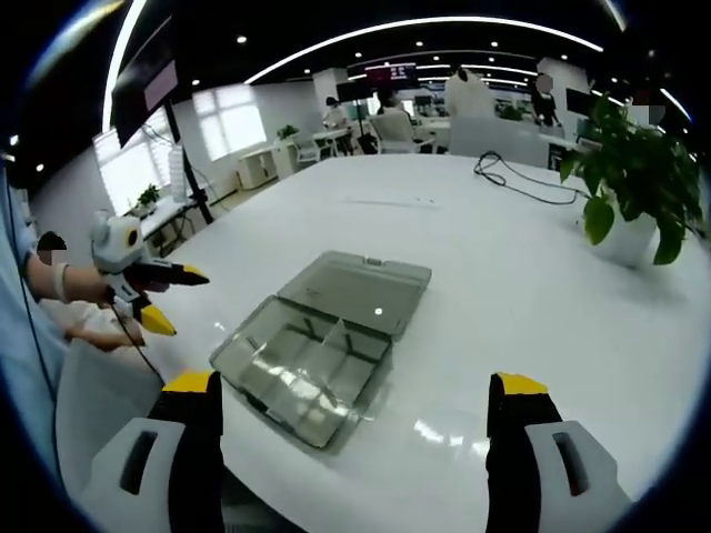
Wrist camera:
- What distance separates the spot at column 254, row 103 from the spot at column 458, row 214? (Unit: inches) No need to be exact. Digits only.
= 222
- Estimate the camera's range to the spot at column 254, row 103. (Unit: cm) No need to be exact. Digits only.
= 394
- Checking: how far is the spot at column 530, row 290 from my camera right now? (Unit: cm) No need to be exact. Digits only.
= 26
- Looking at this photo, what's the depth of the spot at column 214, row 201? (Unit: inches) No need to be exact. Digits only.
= 155
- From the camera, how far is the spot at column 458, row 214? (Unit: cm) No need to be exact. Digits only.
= 46
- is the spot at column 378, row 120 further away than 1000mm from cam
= yes
